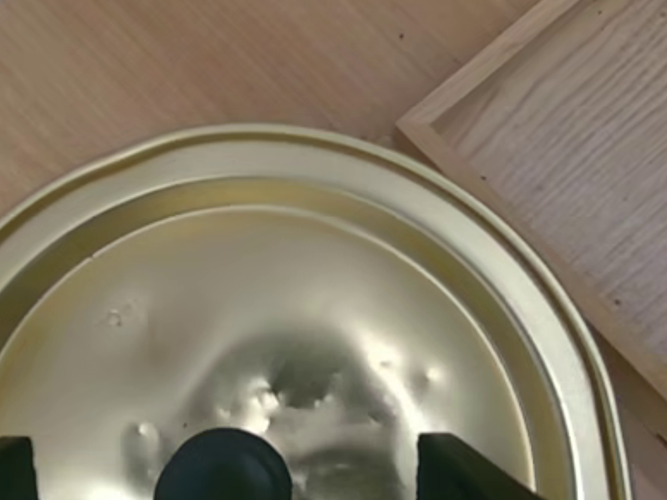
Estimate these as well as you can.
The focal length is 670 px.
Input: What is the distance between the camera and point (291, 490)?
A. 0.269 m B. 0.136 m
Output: B.
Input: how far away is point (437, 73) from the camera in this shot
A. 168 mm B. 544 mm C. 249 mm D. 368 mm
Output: C.
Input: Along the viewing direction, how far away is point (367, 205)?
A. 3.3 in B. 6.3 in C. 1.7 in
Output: B.
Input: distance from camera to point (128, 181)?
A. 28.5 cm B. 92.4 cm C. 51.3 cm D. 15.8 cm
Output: D.
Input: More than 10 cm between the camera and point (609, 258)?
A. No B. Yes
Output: B.
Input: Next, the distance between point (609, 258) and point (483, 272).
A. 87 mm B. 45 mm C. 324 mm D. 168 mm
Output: A.
